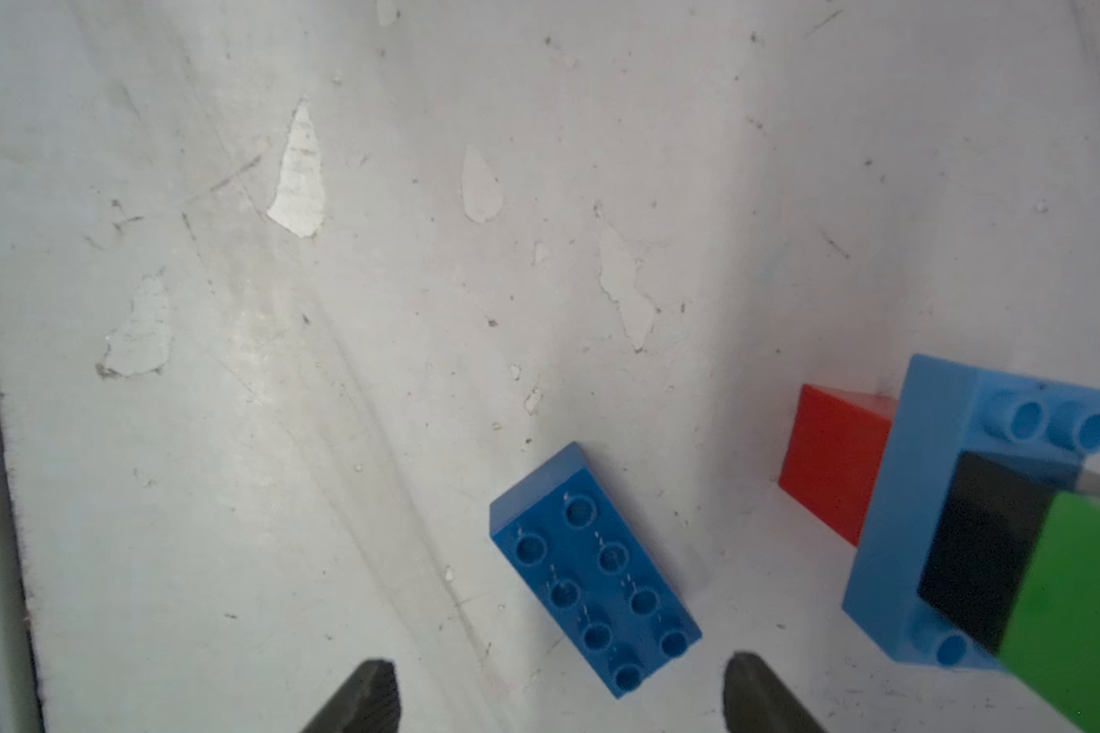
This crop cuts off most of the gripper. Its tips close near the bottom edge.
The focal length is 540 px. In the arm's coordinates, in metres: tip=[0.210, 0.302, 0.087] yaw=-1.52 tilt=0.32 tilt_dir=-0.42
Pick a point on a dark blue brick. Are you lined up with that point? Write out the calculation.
Dark blue brick: at (595, 569)
Where the gripper would land: (531, 552)
Gap right in the picture ≈ 0.019 m
Gap up in the picture ≈ -0.008 m
Picture right, in the arm's axes = (cos(yaw), sin(yaw)) = (cos(-1.52), sin(-1.52)) = (0.051, -0.999)
Picture up, in the arm's axes = (-sin(yaw), cos(yaw)) = (0.999, 0.051)
Move = gap right × picture right + gap up × picture up = 0.019 × (0.051, -0.999) + (-0.008) × (0.999, 0.051) = (-0.007, -0.019) m
Goal = tip + move = (0.210, 0.302) + (-0.007, -0.019) = (0.203, 0.283) m
Length of the move = √((-0.007)² + (-0.019)²) = 0.02025 m
Lined up (within 0.02 m)? 0.02025 ≥ 0.02, so no
